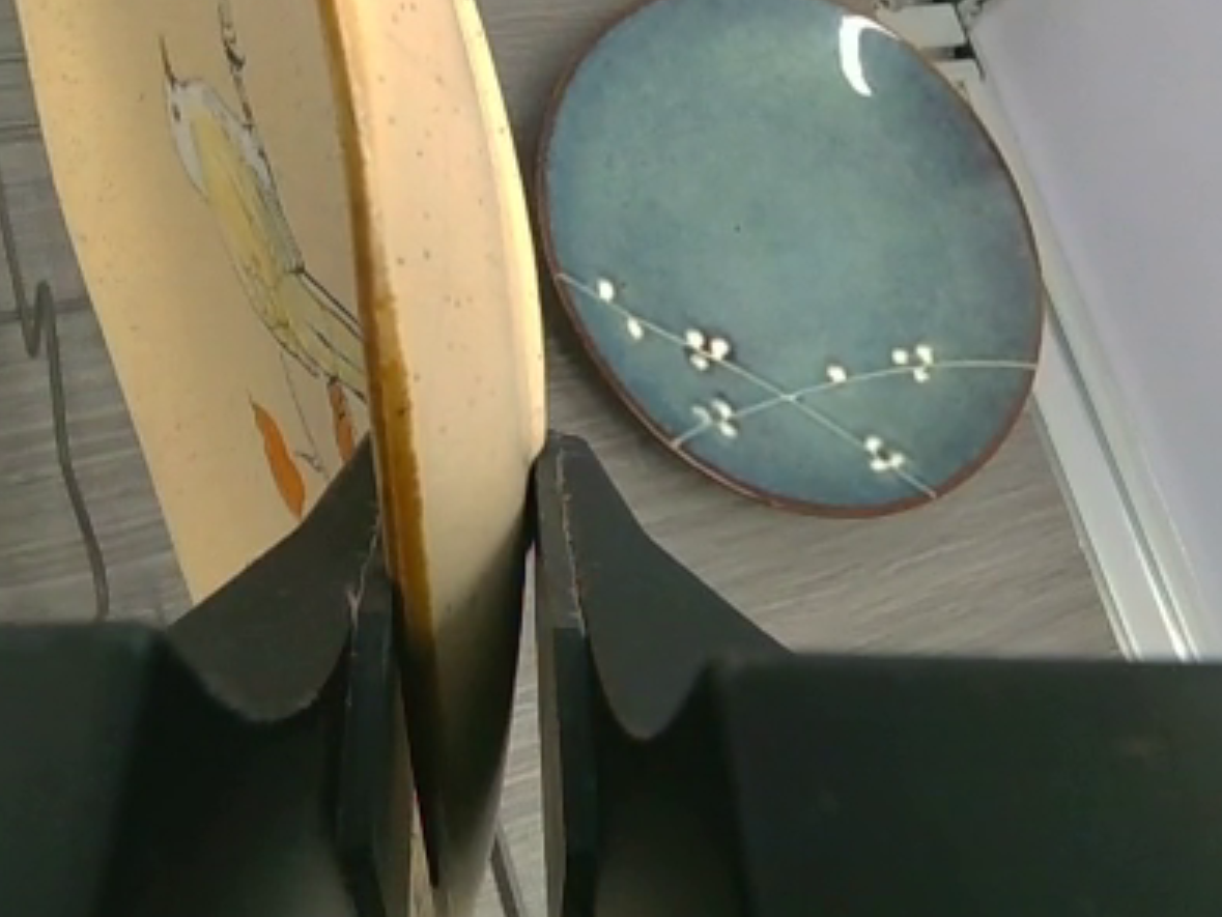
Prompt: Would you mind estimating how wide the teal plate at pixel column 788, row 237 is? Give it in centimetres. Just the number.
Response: 20.8

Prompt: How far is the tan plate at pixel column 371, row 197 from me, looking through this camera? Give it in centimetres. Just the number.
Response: 9.7

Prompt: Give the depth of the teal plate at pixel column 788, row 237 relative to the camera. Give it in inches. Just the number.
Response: 18.2

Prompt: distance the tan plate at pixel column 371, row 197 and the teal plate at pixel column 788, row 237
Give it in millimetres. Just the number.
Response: 385

